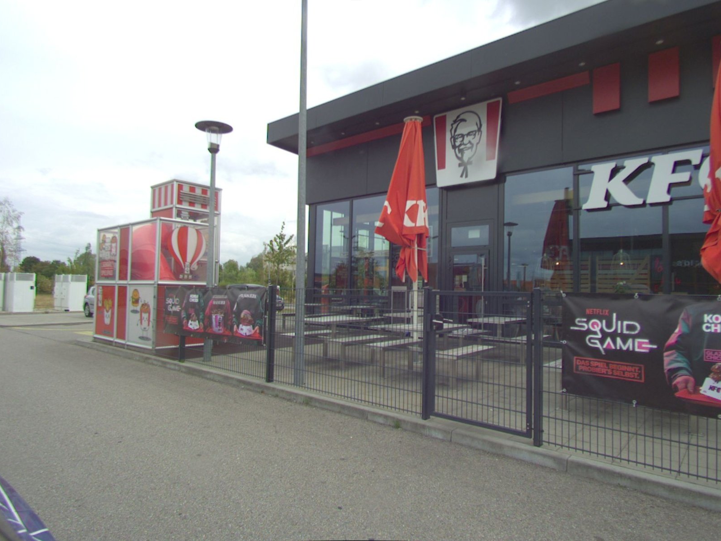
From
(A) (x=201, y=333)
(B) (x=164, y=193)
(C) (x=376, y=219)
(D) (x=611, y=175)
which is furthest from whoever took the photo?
(B) (x=164, y=193)

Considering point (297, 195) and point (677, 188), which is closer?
point (297, 195)

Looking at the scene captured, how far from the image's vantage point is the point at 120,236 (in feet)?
31.2

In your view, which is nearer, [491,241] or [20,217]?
[491,241]

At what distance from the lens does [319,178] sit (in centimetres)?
1516

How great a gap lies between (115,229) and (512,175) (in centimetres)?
921

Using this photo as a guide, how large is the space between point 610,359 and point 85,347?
1101 centimetres

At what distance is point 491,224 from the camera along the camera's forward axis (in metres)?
11.2

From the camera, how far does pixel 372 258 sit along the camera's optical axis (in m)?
36.4

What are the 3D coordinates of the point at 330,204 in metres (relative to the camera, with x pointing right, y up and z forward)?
(-1.02, 2.16, 15.03)

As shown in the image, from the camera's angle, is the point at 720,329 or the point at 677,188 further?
the point at 677,188

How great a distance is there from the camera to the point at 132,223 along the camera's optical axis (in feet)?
30.5

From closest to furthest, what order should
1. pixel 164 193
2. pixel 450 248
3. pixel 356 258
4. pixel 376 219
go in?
1. pixel 376 219
2. pixel 164 193
3. pixel 450 248
4. pixel 356 258

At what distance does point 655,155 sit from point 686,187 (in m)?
0.82

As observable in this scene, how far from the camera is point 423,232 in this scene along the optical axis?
7.71 meters

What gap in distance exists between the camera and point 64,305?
28349 millimetres

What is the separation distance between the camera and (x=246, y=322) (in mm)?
6294

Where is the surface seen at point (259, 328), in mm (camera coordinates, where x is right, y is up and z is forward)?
(-1377, -776, 6158)

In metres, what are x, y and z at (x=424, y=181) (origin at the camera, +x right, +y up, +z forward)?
(1.12, 1.52, 7.90)

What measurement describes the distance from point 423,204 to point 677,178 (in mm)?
5058

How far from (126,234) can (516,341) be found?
789cm

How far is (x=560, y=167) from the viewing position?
10235 mm

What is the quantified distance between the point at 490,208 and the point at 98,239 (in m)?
9.43
